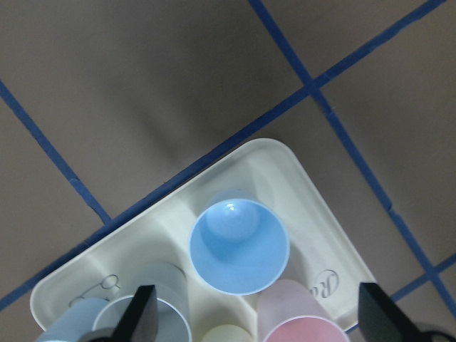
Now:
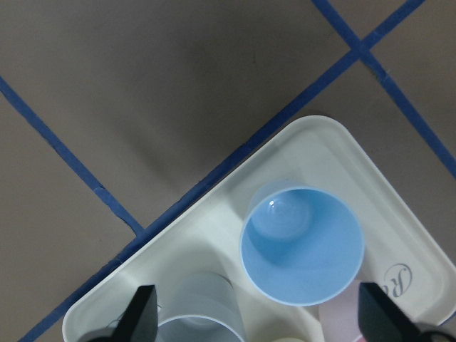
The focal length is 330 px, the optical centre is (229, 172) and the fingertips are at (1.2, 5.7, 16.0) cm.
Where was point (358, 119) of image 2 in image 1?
[304, 145]
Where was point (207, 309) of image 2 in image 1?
[160, 293]
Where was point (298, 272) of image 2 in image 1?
[238, 268]
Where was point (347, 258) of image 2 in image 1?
[275, 261]
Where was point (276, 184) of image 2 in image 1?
[228, 192]
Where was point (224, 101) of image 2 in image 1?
[192, 116]
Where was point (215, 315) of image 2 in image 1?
[167, 300]
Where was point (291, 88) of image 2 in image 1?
[250, 113]
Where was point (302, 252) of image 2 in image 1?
[245, 252]
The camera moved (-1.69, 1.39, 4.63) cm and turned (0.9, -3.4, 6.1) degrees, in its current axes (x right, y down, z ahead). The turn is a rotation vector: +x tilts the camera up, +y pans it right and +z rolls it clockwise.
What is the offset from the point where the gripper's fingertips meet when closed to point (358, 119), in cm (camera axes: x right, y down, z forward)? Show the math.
Same point in image 1: (304, 145)
Lens distortion: small
Without the rotation = (304, 145) rotated by (-0.9, 3.4, -6.1) degrees = (322, 141)
Disparity in x = 322 − 358 = -36 px
Pixels from centre = 322 − 229 = 93 px
Depth = (focal length × move right − pixels from centre × move ahead) / disparity = (330 × (-1.69) − 93 × 4.63) / (-36) = (-557.7 − 430.59) / (-36) = -988.29 / (-36) = 27.5 cm
Right of the camera = (x − centre x) × depth / focal length = (358 − 229) × 27.5 / 330 = 10.8 cm
Down from the camera = (y − centre y) × depth / focal length = (119 − 172) × 27.5 / 330 = -4.4 cm
Offset = (right, down, depth) − fingertips = (10.8, -4.4, 27.5) − (1.2, 5.7, 16.0) = (9.6, -10.1, 11.5) cm
Between the fingers? no
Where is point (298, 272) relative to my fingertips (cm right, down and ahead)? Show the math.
Same point in image 1: (238, 268)
Lens distortion: small
Without the rotation = (238, 268) rotated by (-0.9, 3.4, -6.1) degrees = (268, 272)
Disparity in x = 268 − 298 = -30 px
Pixels from centre = 268 − 229 = 39 px
Depth = (focal length × move right − pixels from centre × move ahead) / disparity = (330 × (-1.69) − 39 × 4.63) / (-30) = (-557.7 − 180.57) / (-30) = -738.27 / (-30) = 24.6 cm
Right of the camera = (x − centre x) × depth / focal length = (298 − 229) × 24.6 / 330 = 5.1 cm
Down from the camera = (y − centre y) × depth / focal length = (272 − 172) × 24.6 / 330 = 7.5 cm
Offset = (right, down, depth) − fingertips = (5.1, 7.5, 24.6) − (1.2, 5.7, 16.0) = (3.9, 1.8, 8.6) cm
Between the fingers? no
